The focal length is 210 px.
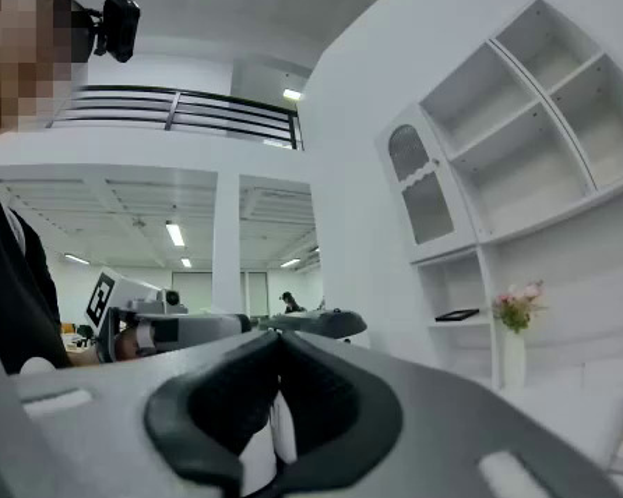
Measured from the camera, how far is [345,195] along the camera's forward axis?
1.72m

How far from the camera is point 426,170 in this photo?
79.5 centimetres

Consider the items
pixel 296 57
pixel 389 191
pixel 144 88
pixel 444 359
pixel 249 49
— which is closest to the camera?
pixel 444 359

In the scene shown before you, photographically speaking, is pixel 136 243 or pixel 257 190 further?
pixel 136 243

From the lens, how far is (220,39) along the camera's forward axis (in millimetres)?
2257

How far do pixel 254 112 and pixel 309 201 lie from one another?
58.25 inches

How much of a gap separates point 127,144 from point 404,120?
2.27 meters

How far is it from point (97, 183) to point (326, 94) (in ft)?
9.42

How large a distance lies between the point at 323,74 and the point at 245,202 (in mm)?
1865

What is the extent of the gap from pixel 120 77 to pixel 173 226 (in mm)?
2510

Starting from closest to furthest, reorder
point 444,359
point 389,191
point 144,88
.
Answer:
point 444,359 → point 389,191 → point 144,88

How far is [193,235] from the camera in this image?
11.924ft

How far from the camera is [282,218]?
3402 millimetres

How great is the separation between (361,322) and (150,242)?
174.12 inches

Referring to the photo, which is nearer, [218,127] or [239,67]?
[218,127]

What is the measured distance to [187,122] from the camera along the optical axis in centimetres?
194.7

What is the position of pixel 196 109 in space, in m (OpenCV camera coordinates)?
(-1.391, -1.726, 2.024)

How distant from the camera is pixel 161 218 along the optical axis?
2877 mm

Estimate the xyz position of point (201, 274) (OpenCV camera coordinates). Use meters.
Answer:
(-3.320, 0.827, 5.910)

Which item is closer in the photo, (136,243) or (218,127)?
(218,127)

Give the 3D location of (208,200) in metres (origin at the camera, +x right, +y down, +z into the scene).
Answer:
(-1.415, -0.668, 2.641)

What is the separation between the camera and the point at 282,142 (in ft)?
8.39

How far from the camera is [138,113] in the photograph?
1.67 meters
